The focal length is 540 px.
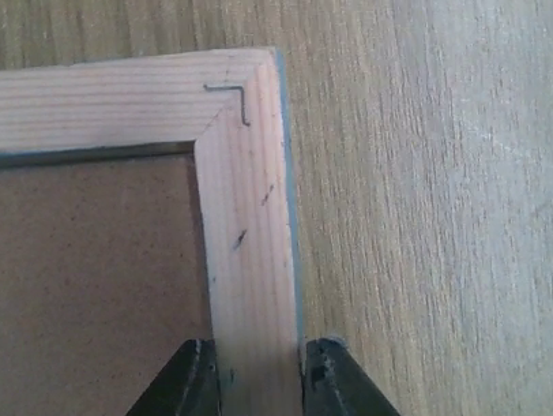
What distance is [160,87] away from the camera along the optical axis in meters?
0.094

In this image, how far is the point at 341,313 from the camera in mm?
111

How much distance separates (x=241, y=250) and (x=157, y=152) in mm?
25

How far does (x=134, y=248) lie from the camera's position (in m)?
0.106

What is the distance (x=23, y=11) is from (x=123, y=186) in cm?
4.2

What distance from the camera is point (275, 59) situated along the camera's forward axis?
95mm

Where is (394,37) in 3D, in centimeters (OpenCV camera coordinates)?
(2.3, -3.3, 10.4)

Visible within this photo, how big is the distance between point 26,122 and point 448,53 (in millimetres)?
81

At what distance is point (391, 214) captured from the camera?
0.108m

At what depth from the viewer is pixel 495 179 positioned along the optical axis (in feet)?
0.349

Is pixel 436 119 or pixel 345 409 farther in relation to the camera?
pixel 436 119

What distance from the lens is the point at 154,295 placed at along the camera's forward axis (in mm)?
106

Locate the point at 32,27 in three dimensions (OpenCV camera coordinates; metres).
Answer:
(-0.050, -0.037, 0.106)

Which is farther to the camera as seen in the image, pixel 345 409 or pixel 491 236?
pixel 491 236

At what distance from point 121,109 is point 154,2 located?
0.085 feet

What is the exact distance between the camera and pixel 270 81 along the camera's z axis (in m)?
0.094

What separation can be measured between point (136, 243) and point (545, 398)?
88 mm

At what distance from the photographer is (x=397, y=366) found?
0.112 meters

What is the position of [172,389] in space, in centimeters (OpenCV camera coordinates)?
(-1.4, 2.5, 7.4)

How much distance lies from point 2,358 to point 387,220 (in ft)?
0.275

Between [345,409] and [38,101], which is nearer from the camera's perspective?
[345,409]
